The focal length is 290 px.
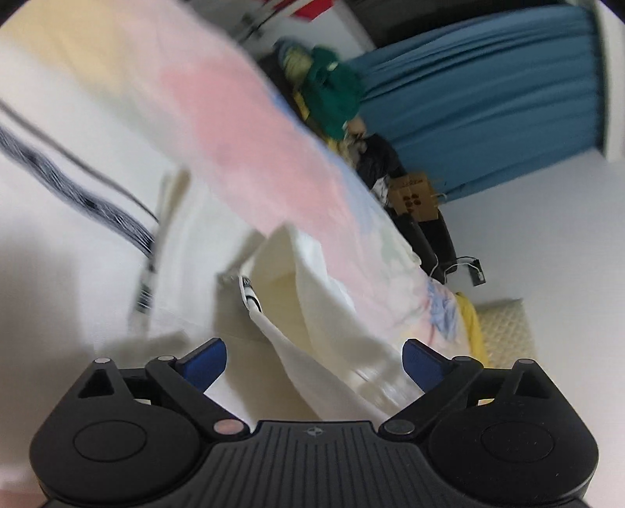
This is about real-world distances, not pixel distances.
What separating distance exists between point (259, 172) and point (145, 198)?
0.567ft

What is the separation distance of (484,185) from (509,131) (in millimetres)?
525

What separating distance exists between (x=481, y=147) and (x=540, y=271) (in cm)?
95.6

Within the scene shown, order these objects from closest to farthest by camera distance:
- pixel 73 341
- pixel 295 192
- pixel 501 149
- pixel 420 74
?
pixel 73 341, pixel 295 192, pixel 420 74, pixel 501 149

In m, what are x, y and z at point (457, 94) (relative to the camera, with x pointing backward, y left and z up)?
(-1.349, -0.851, 1.066)

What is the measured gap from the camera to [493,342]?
5.062ft

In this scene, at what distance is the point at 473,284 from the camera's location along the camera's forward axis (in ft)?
6.030

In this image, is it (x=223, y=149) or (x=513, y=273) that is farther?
(x=513, y=273)

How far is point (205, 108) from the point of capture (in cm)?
26.2

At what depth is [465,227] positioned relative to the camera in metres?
2.005

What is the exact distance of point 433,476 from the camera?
4.4 centimetres

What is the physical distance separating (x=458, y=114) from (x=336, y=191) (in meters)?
1.549

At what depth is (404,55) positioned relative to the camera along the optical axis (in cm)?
116.8

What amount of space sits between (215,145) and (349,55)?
1.522 meters

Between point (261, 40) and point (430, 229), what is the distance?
1614 millimetres

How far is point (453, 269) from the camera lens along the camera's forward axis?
183.7 cm

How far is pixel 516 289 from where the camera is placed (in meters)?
1.638

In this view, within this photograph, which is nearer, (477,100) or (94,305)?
(94,305)

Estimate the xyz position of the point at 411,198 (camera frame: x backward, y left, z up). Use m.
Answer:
(-1.770, -0.619, 0.476)

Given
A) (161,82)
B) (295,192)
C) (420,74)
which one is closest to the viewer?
(161,82)

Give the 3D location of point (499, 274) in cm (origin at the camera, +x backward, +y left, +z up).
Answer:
(-174.9, -128.8, -1.8)

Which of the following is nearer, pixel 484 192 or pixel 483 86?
pixel 483 86

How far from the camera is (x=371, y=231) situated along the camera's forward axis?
0.628m
